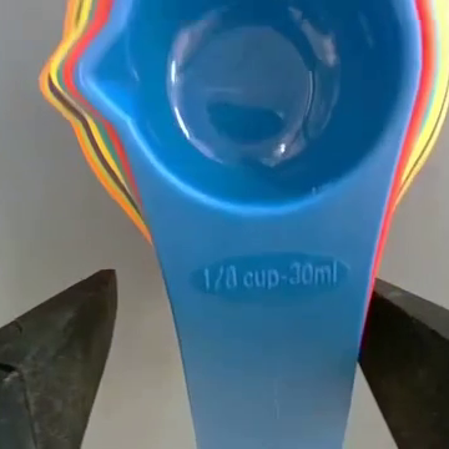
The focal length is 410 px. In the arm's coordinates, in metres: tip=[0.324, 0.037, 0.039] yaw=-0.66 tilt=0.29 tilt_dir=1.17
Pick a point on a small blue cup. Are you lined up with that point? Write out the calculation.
Small blue cup: pixel (242, 92)
Spot straight below the gripper: (238, 294)
Gap right in the image ≈ -0.001 m
Gap up in the image ≈ 0.046 m
Image right, in the arm's axes = (cos(yaw), sin(yaw)) = (cos(-0.66), sin(-0.66)) = (0.790, -0.613)
Image up, in the arm's axes = (-sin(yaw), cos(yaw)) = (0.613, 0.790)
Move = gap right × image right + gap up × image up = -0.001 × (0.790, -0.613) + 0.046 × (0.613, 0.790) = (0.027, 0.037) m
Target = tip + move = (0.324, 0.037) + (0.027, 0.037) = (0.351, 0.074) m
Distance to move = √(0.027² + 0.037²) = 0.046 m
Lined up (within 0.02 m)? 0.046 ≥ 0.02, so no
